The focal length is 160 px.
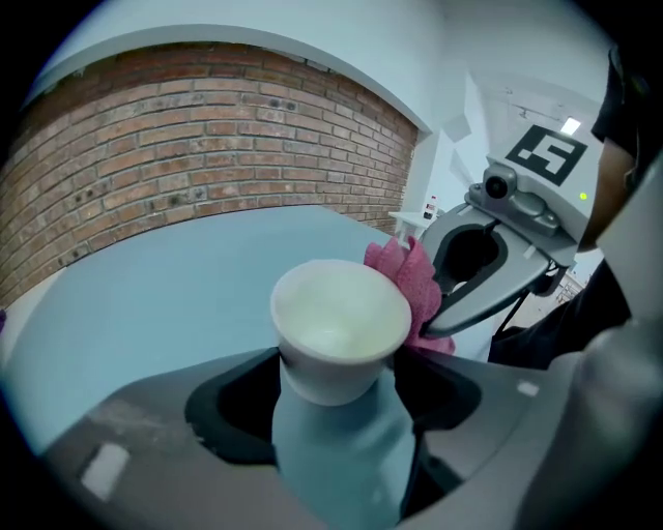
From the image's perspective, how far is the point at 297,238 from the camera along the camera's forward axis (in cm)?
36.9

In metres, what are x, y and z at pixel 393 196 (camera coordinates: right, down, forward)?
(0.445, -0.571, 1.109)

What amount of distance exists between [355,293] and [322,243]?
0.29m

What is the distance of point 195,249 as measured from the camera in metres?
0.27

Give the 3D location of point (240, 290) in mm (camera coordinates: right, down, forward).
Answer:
(-135, 30, 202)

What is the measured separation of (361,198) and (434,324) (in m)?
0.97

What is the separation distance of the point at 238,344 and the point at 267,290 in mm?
87

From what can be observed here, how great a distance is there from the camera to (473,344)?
6.35 inches

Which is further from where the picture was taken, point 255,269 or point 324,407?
point 255,269

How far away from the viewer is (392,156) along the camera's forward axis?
0.90m

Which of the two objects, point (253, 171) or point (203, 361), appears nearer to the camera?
point (203, 361)

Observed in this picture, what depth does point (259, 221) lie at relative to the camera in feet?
1.50

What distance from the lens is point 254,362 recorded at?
0.190 ft

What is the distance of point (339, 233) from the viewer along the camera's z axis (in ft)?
1.42

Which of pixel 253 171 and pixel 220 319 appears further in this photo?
pixel 253 171

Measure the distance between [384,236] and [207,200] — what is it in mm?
630

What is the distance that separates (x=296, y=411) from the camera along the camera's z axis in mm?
97
